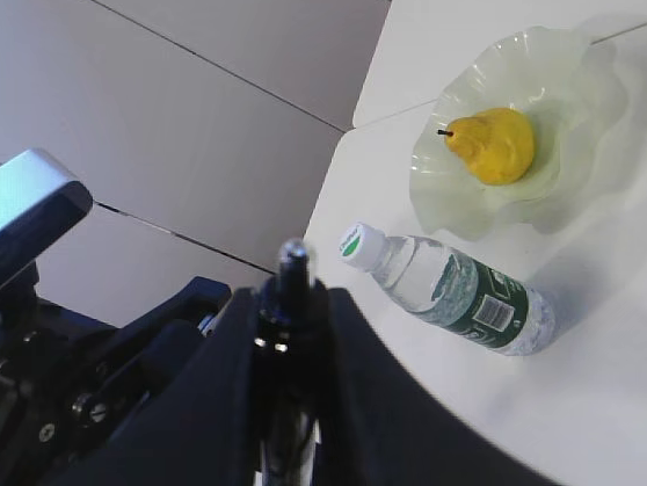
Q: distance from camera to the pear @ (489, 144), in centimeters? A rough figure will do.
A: 52 cm from the camera.
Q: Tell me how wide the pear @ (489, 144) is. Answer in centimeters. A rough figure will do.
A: Around 7 cm, I'd say.
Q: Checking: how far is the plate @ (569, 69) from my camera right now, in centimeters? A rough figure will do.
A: Its depth is about 51 cm.
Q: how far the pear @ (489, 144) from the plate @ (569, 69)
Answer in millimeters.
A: ~97 mm
